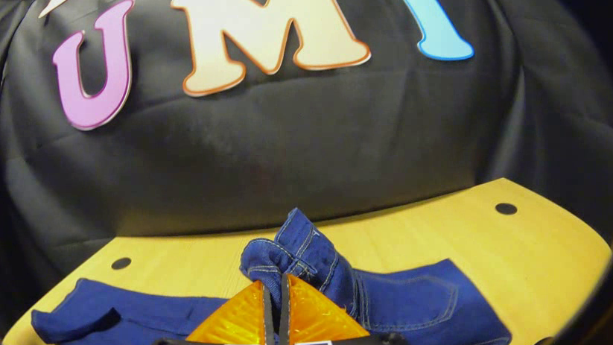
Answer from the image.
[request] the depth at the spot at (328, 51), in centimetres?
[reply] 42.9 cm.
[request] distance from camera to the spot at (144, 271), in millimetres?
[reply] 397 mm.
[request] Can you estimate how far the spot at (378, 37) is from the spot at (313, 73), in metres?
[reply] 0.188 m.
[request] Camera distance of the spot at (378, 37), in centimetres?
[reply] 43.6 cm.
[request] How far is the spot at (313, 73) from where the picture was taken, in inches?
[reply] 17.6 in.
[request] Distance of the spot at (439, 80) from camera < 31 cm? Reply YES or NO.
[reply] NO.
